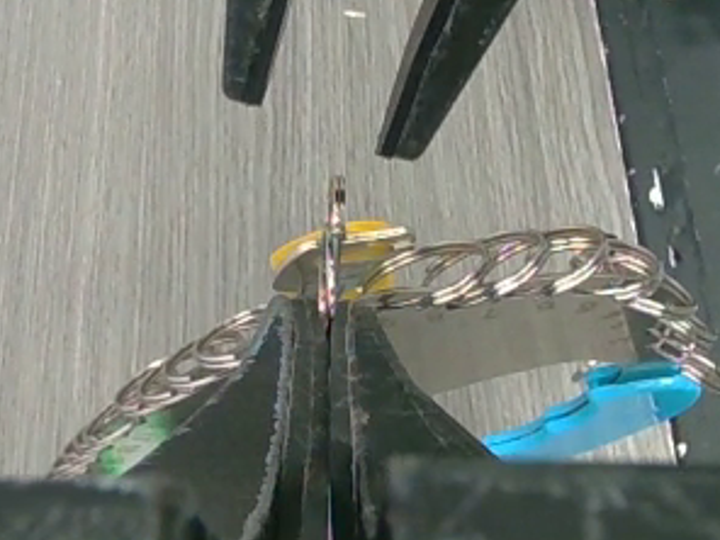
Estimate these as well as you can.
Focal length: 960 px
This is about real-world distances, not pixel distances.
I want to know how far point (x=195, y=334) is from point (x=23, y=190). 91 mm
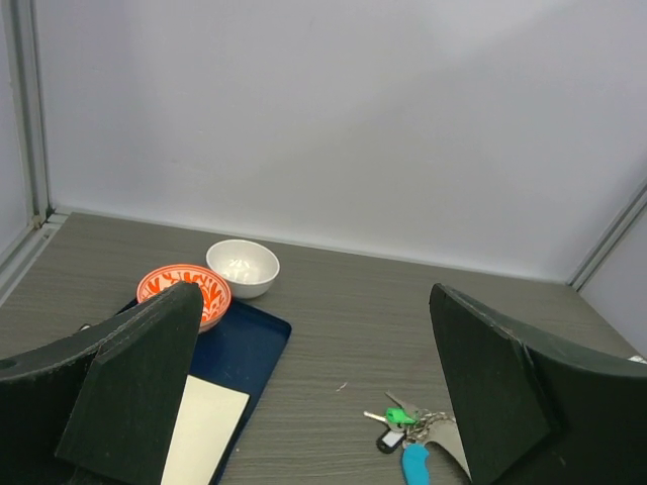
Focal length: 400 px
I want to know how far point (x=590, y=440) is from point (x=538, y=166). 852 mm
